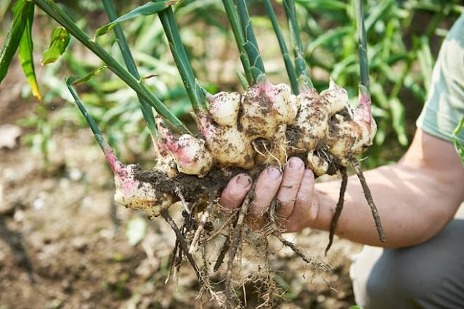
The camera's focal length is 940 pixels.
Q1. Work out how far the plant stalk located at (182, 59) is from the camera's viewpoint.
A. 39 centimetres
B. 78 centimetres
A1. B.

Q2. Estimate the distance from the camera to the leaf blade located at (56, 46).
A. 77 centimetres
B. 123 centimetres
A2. A.

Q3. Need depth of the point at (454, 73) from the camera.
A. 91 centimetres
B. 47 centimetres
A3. A.

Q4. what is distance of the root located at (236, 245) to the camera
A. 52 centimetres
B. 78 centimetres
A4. B.

